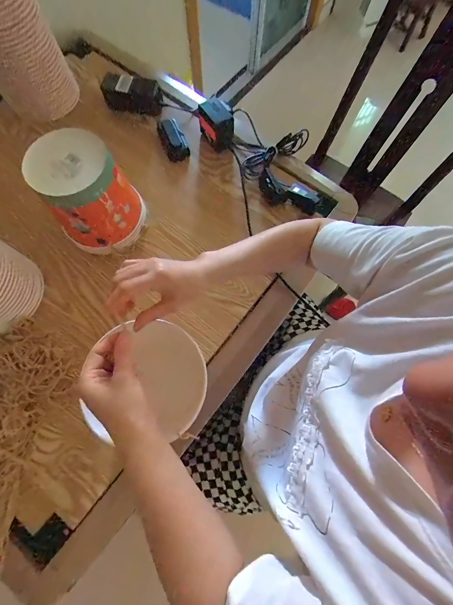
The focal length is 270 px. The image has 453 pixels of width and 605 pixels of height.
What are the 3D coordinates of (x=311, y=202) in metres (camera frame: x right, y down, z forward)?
(0.180, -0.211, 0.564)

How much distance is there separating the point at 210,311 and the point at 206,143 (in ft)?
1.295

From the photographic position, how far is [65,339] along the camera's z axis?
48.7 centimetres

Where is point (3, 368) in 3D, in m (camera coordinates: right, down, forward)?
(-0.379, 0.112, 0.455)

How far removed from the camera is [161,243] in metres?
0.553

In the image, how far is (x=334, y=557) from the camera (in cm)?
22.4

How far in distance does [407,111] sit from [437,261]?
75.9cm

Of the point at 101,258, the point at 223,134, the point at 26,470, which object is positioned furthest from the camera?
the point at 223,134

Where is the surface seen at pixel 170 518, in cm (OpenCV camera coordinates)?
(-6.2, 23.9, 29.6)

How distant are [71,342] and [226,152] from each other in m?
0.510

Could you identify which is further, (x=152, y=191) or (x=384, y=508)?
(x=152, y=191)

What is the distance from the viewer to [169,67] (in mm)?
1293

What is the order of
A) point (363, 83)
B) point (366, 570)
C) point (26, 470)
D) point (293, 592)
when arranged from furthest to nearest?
point (363, 83)
point (26, 470)
point (293, 592)
point (366, 570)

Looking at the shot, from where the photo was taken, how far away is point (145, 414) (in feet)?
0.939

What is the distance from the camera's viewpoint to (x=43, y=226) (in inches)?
22.41

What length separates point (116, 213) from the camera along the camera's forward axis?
0.473 m

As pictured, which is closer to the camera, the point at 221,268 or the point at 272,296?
the point at 221,268

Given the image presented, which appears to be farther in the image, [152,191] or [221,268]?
[152,191]

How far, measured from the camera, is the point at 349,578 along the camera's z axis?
0.206 m

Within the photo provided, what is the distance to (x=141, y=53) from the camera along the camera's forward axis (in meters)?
1.273

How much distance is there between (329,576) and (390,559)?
0.057m

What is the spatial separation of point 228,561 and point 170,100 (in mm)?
872

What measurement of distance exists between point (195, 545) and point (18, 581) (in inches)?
12.53
